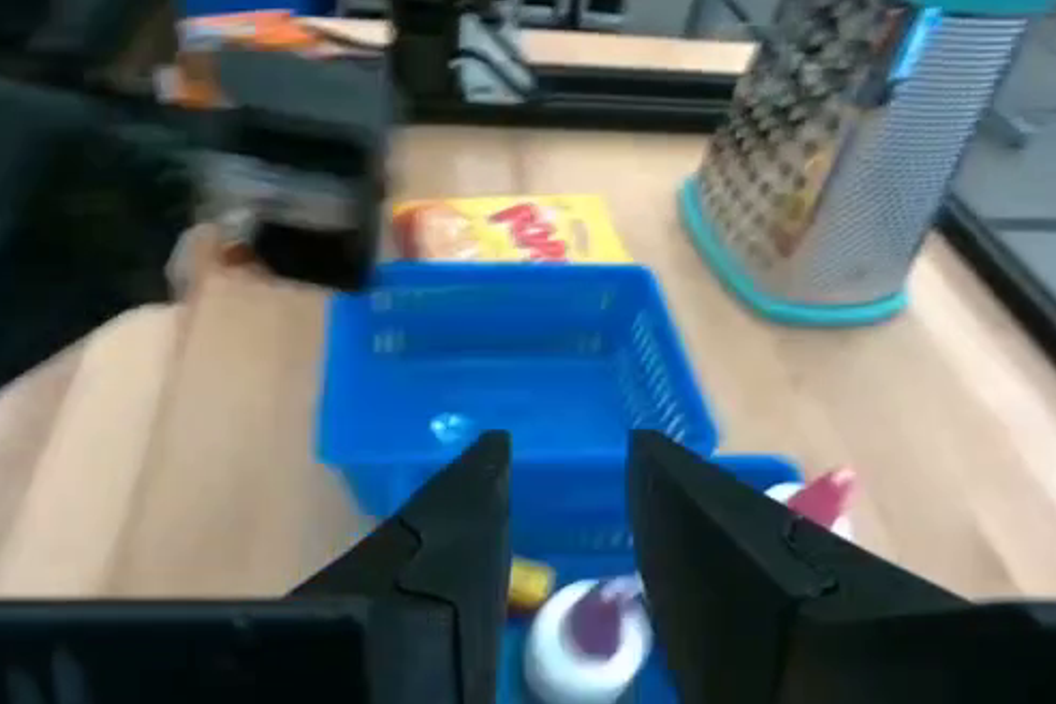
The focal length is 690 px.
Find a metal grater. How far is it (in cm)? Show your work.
Position in the image: (866, 89)
Edges: (769, 299), (905, 3)
Size in pixels = sqrt((905 - 769)**2 + (299 - 3)**2) = 326 px
Actual size ~ 16.2 cm
Distance from the camera = focal length * actual size / size in pixels = 690 * 16.2 / 326 = 34.3 cm
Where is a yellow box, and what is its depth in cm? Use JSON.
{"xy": [507, 228], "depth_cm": 37.4}
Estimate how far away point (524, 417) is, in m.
0.339
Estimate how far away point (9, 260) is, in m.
0.115
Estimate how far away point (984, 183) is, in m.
2.287
